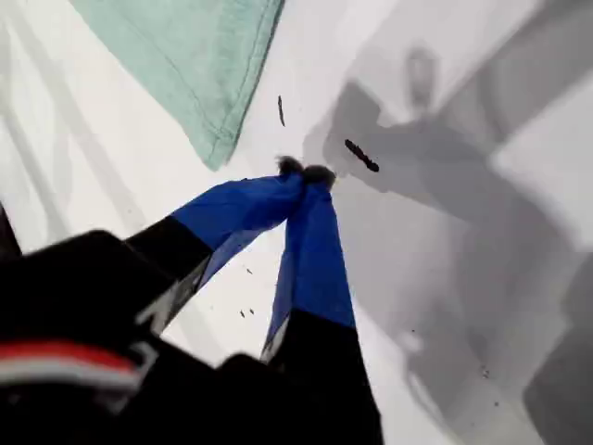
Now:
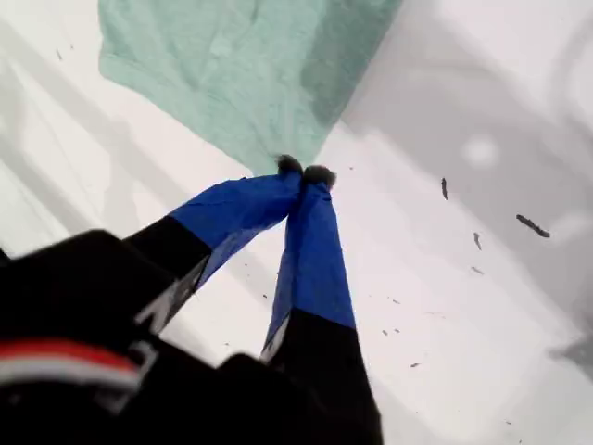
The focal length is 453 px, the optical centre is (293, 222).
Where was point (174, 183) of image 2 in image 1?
[69, 134]
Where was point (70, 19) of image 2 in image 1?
out of view
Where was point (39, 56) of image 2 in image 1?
out of view
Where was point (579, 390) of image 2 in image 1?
[395, 399]
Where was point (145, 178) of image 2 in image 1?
[52, 131]
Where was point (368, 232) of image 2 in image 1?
[199, 183]
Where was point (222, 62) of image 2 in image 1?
out of view
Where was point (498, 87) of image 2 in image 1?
out of view
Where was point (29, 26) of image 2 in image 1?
out of view
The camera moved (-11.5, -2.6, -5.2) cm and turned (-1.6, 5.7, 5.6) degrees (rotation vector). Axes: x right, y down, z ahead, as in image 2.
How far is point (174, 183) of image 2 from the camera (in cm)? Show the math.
Match in image 1: (69, 134)
Lens distortion: small
Corrected for the turn = (69, 134) rotated by (1.6, -5.7, -5.6) degrees = (0, 141)
Disparity in x = 0 - 174 = -174 px
Pixels from centre = 0 - 293 = -293 px
Depth = (focal length × move right - pixels from centre × move ahead) / disparity = (453 × (-11.5) - (-293) × (-5.2)) / (-174) = (-5209.5 - 1523.6) / (-174) = -6733.1 / (-174) = 38.7 cm
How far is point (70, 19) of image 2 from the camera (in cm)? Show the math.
Match in image 1: out of view, so can't triangulate
Depth ≈ 38.5 cm
